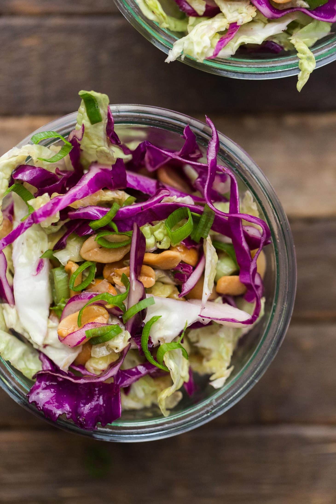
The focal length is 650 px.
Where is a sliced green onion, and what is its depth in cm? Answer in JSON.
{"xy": [146, 343], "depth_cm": 19.5}
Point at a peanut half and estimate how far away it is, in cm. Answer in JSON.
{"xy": [85, 319], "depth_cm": 19.8}
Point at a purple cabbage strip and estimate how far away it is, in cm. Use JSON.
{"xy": [236, 224], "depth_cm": 20.1}
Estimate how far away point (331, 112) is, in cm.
23.5
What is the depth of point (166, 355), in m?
0.198
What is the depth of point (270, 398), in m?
0.246
